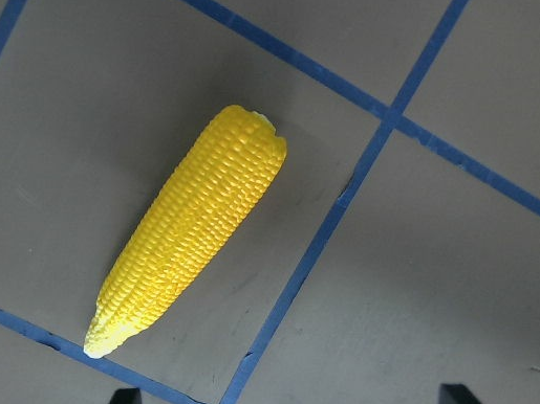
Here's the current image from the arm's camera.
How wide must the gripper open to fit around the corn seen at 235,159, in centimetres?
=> roughly 4.6 centimetres
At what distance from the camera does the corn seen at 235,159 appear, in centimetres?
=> roughly 27.0 centimetres
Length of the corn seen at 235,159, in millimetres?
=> roughly 180 millimetres
